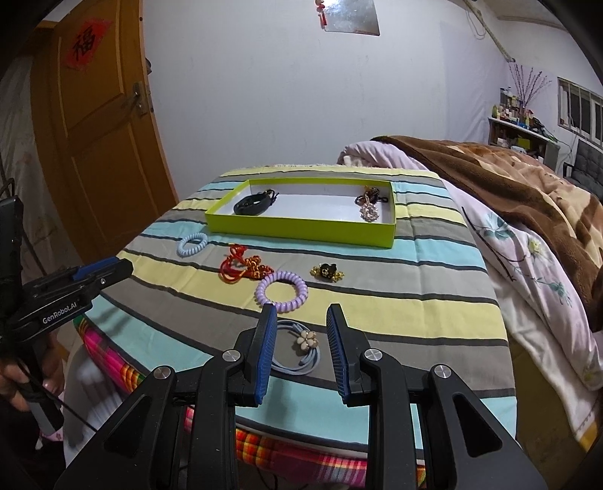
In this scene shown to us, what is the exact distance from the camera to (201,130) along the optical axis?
118.8cm

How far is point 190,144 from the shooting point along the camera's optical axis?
3.998 ft

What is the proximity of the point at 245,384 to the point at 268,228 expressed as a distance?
25.7 cm

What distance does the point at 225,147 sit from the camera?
1.28 metres

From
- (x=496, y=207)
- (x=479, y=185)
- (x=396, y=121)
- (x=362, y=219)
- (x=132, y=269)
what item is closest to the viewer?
(x=132, y=269)

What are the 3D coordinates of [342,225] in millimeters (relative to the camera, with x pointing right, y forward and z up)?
(51, 274, 33)

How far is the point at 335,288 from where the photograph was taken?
0.767 feet

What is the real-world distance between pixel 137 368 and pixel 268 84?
1.45 m

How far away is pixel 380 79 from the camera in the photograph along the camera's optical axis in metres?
1.16

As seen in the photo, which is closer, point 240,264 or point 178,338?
point 178,338

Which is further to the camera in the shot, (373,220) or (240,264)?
(373,220)

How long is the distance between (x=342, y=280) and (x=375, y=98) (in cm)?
152.5

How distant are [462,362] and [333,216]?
266 mm

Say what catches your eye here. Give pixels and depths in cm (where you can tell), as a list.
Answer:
- brown blanket [527,196]
- red cord knot [243,267]
- lime-green tray [301,226]: 29.3 cm
- grey flower hair band [301,346]
- gold-black clip [327,272]: 24.0 cm
- wooden door [105,143]

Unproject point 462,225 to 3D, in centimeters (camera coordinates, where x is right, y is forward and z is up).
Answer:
(25.1, 29.2, 4.2)

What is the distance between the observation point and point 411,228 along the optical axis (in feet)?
0.98

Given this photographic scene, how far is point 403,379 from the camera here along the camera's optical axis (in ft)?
0.21

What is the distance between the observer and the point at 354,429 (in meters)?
0.12
